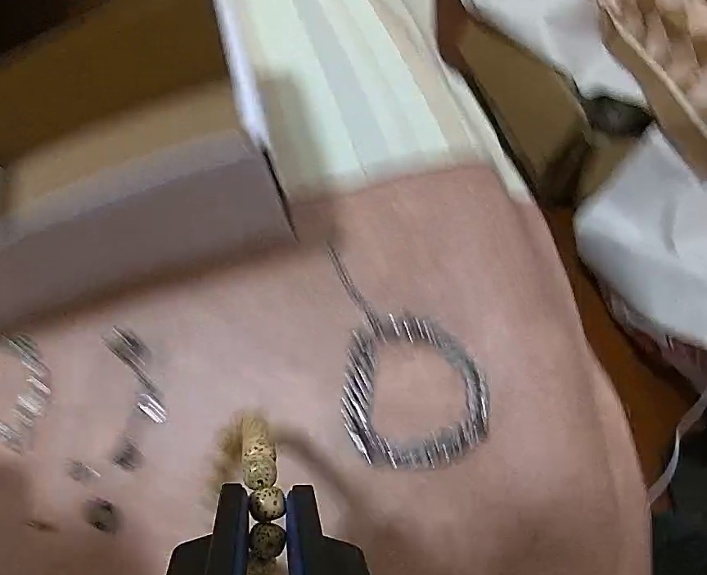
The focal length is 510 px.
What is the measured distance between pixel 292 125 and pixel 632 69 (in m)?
0.559

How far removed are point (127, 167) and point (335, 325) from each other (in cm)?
15.0

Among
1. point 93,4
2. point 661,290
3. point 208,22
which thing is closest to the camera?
point 208,22

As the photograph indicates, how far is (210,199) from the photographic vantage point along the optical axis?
196 millimetres

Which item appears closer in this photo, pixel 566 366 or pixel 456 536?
pixel 456 536

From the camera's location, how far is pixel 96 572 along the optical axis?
0.575ft

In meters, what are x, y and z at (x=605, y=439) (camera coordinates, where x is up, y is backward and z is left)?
(-0.061, -0.197, -0.114)

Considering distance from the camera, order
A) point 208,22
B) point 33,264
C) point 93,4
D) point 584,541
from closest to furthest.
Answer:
point 584,541, point 33,264, point 208,22, point 93,4

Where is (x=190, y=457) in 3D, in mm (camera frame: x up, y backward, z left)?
(-71, -195, 68)

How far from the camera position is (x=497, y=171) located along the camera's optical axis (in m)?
0.246

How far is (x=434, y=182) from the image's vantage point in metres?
0.241

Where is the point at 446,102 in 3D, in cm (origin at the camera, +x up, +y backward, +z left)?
(10.1, -26.2, -5.3)

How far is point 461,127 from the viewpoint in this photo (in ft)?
0.834

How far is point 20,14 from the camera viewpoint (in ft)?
3.708

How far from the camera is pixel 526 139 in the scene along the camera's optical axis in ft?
2.167

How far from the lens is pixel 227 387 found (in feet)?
0.679

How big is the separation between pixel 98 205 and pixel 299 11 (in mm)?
209

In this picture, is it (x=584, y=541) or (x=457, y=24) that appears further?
(x=457, y=24)

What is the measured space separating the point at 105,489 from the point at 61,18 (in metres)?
1.384

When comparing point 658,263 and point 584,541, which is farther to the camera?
point 658,263

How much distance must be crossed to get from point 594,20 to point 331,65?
55.7 centimetres

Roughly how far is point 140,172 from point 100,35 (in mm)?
119

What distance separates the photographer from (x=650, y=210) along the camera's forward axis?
1.831 ft
